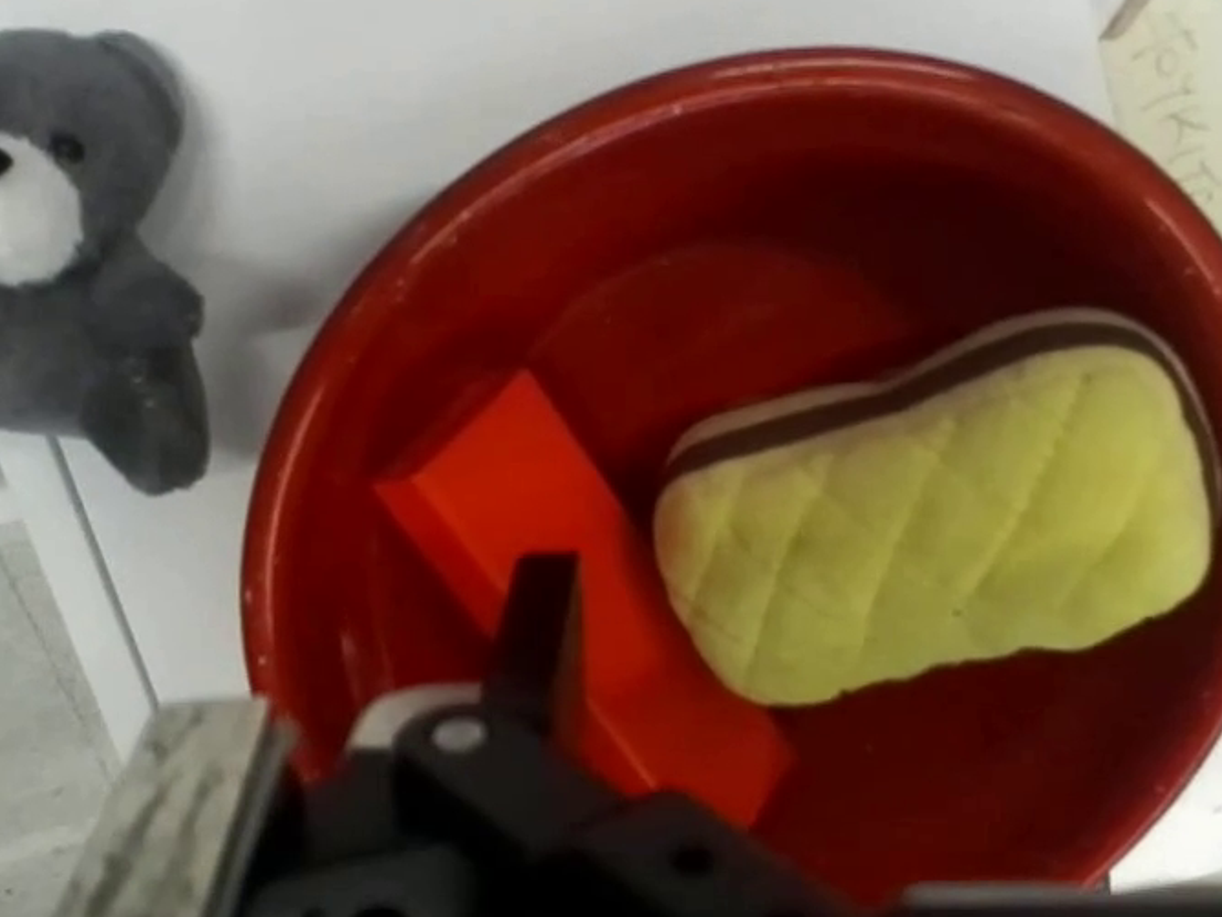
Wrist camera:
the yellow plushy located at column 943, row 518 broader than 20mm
Yes
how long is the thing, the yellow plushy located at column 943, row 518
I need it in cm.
8.6cm
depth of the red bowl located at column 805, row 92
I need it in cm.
17.6cm
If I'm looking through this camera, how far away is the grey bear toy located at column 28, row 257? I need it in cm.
17.5cm
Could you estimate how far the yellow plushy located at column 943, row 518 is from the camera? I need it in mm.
196mm
